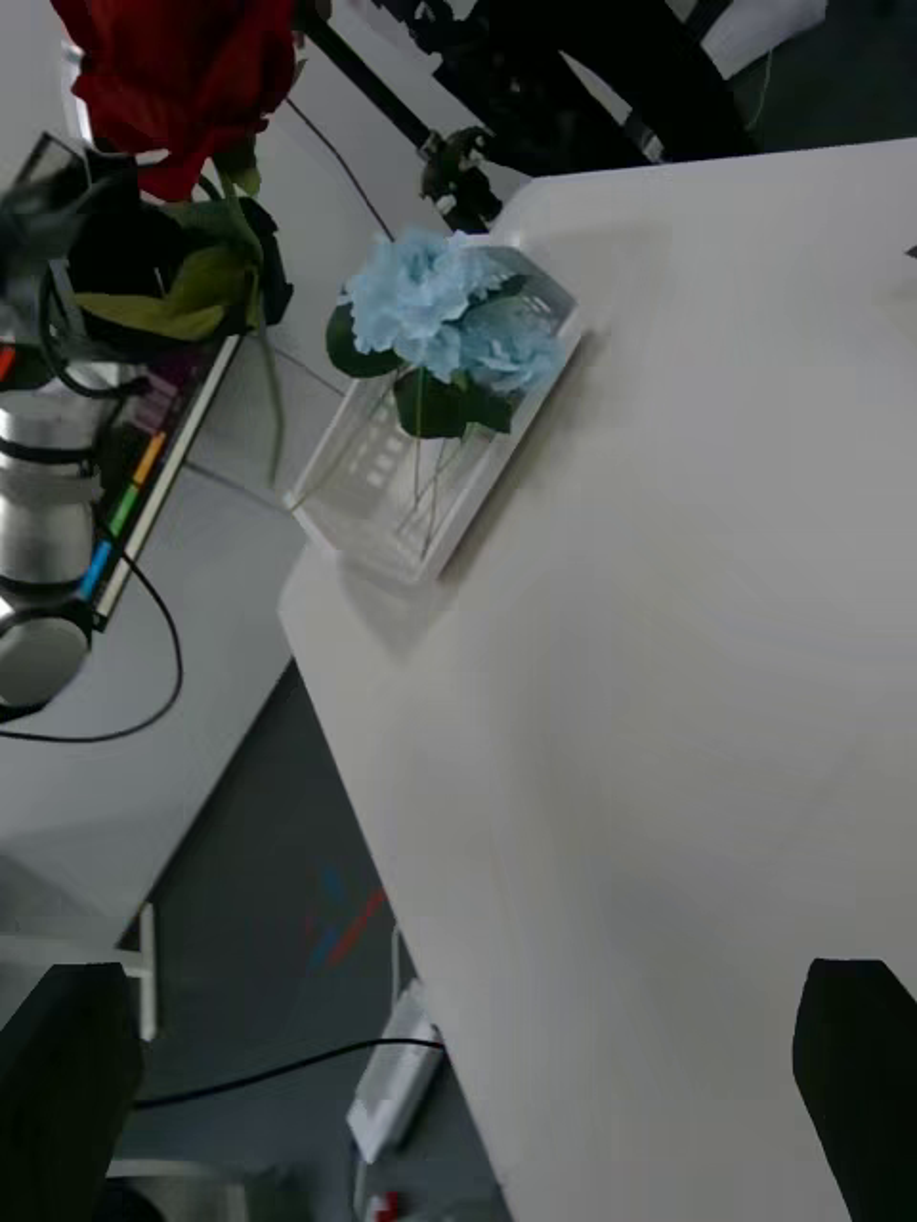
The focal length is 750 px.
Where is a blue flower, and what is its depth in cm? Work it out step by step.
Location: (505, 346)
Opposite edges: (511, 298), (511, 392)
Size in the image = 392 - 298 = 94 px
Actual size ≈ 9.0 cm
Depth = focal length * actual size / size in the image = 750 * 9.0 / 94 = 71.8 cm
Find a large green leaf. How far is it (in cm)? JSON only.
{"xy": [339, 337], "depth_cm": 75.1}
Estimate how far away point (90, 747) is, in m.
2.60
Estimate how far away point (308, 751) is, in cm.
250.7
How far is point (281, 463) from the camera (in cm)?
241.1
